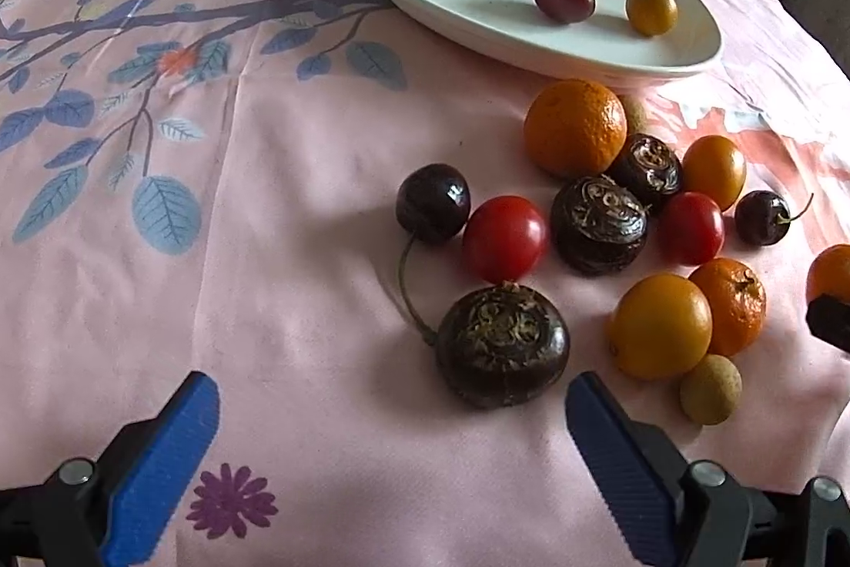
Q: If this camera image were flipped horizontally twice, which side of the dark brown round fruit at pixel (644, 167) would the red tomato at pixel (507, 230) be on: left or right?
A: left
B: right
A: A
Q: If you tore the picture into two strips with a vertical tear separating the dark wrinkled fruit at pixel (503, 341) from the dark brown round fruit at pixel (644, 167), which strip would the dark wrinkled fruit at pixel (503, 341) be on, the right or left strip?
A: left
B: right
A: A
Q: Would pushing the red tomato at pixel (507, 230) to the left, as seen from the camera, move it toward the red fruit at pixel (691, 223)?
A: no
B: yes
A: A
Q: If you numbered the red fruit at pixel (691, 223) and the dark wrinkled fruit at pixel (503, 341) from left to right, which would get number 1: the red fruit at pixel (691, 223) or the dark wrinkled fruit at pixel (503, 341)?
A: the dark wrinkled fruit
B: the red fruit
A: A
